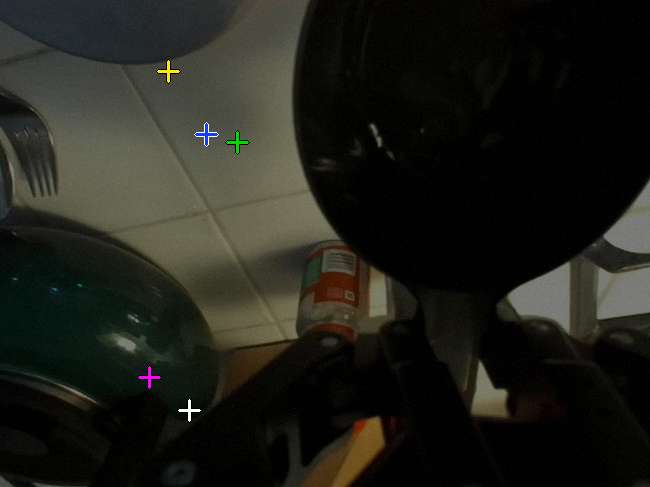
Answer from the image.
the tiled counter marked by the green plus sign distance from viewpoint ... 0.28 metres
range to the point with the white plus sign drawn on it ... 0.35 metres
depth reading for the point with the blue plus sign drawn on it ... 0.28 metres
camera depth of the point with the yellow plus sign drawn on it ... 0.26 metres
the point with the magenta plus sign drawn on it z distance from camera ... 0.32 metres
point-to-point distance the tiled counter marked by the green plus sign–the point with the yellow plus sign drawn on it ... 0.05 metres
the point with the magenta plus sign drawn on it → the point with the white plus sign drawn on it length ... 0.05 metres
